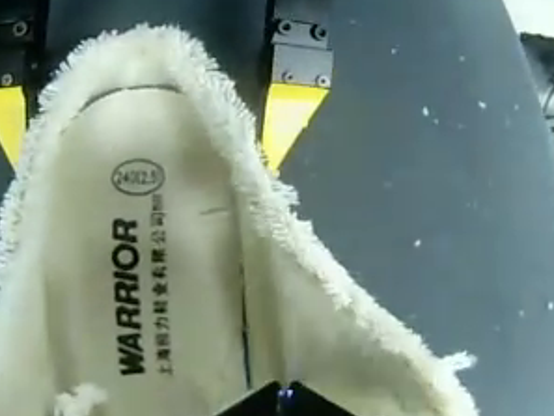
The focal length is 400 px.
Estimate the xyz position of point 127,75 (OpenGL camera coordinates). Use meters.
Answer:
(-0.046, 0.042, -0.112)

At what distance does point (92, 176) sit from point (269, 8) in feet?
0.27

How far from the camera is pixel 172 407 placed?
118 millimetres

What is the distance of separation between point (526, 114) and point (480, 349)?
0.15m

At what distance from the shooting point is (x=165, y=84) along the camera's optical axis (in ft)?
0.38

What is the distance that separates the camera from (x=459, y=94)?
0.20 m

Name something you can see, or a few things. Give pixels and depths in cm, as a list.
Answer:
- printed insole [142, 275]: 11.8 cm

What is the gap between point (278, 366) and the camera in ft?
0.37

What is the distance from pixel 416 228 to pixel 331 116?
2.54 inches

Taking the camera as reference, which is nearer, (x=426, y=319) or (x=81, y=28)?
(x=81, y=28)

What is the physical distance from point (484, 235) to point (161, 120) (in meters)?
0.17

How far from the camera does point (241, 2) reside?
6.51 inches

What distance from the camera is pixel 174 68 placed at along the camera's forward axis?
109 millimetres

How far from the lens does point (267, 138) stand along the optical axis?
130mm

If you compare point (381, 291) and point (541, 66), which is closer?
point (381, 291)

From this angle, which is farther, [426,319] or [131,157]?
[426,319]

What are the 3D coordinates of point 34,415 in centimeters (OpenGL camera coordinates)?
(-6.9, -5.6, -8.4)

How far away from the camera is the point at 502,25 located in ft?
0.72
